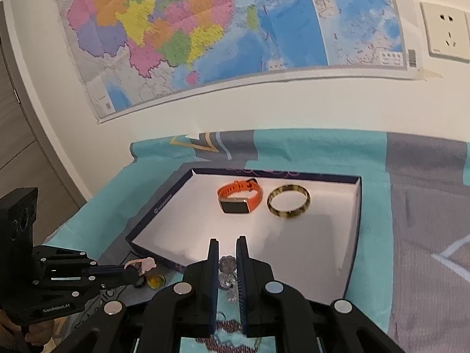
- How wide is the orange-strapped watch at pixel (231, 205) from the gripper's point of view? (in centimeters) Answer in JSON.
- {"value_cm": 6.3}
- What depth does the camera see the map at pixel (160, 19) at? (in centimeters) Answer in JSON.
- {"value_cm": 35.7}
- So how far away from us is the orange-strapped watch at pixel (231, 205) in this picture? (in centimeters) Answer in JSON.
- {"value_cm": 31.5}
